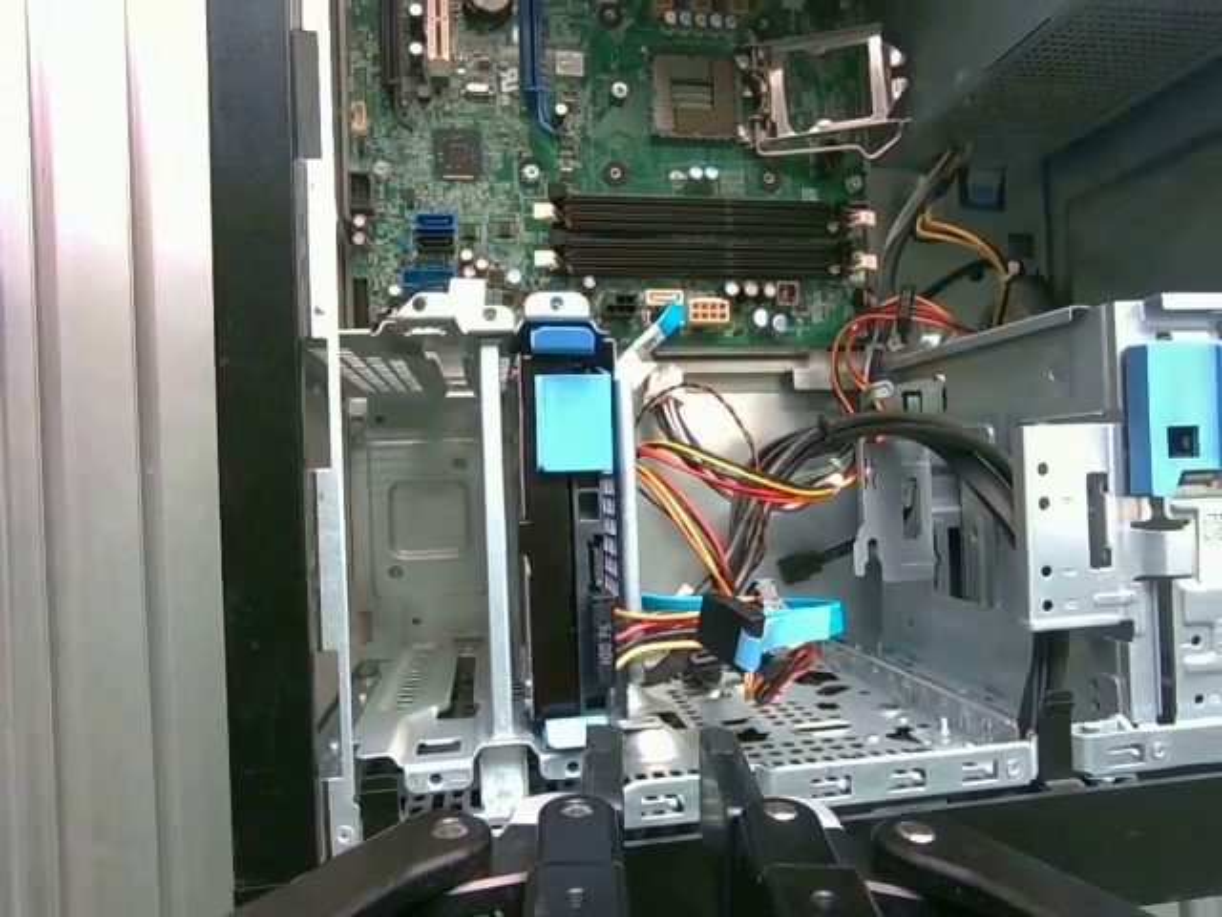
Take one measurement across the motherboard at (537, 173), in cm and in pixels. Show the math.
Actual span ≈ 23.8 cm
Edges: (348, 173), (863, 173)
Span in pixels = 863 - 348 = 515 px
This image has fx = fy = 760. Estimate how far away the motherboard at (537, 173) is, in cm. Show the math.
Distance from the camera = focal length × actual span / span in pixels = 760 × 23.8 / 515 = 35.1 cm
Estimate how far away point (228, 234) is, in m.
0.17
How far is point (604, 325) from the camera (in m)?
0.34
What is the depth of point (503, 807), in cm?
19.8
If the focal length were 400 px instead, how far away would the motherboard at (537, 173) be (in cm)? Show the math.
Distance from the camera = focal length × actual span / span in pixels = 400 × 23.8 / 515 = 18.5 cm
